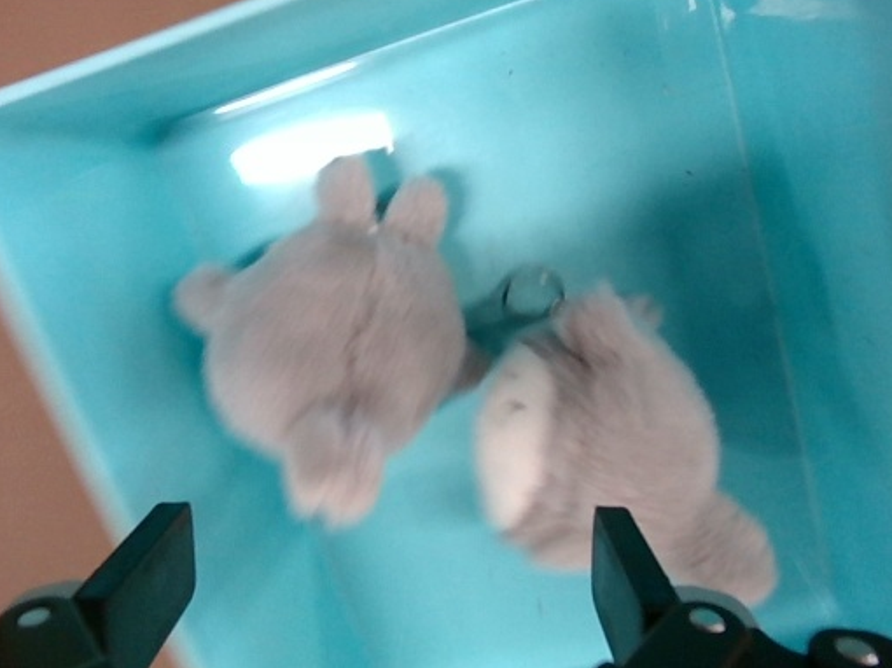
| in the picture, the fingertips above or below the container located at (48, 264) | Below. |
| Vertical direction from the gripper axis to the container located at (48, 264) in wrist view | Up. |
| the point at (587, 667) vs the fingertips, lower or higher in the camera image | Lower. |
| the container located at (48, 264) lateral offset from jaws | Left by 4.1 in. |
